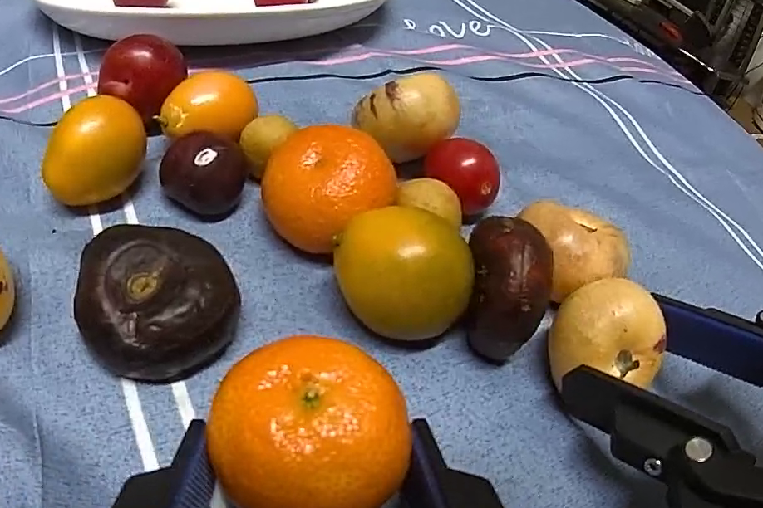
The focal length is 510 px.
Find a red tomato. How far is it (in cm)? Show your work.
Position in the image: (462, 173)
Opposite edges: (437, 143), (493, 203)
Apparent span = sqrt((493 - 437)**2 + (203 - 143)**2) = 82 px
Real span ~ 3.1 cm
Distance from the camera = focal length * real span / apparent span = 510 * 3.1 / 82 = 19.3 cm
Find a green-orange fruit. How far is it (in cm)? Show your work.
Position in the image: (404, 272)
Opposite edges: (389, 205), (420, 341)
Apparent span = sqrt((420 - 389)**2 + (341 - 205)**2) = 139 px
Real span ~ 3.9 cm
Distance from the camera = focal length * real span / apparent span = 510 * 3.9 / 139 = 14.3 cm
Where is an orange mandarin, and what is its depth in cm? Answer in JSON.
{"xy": [307, 434], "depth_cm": 9.5}
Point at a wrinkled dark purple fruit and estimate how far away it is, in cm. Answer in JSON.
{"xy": [156, 300], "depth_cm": 12.9}
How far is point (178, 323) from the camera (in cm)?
12.8
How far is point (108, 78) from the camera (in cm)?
18.9
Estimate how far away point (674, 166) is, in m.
0.251
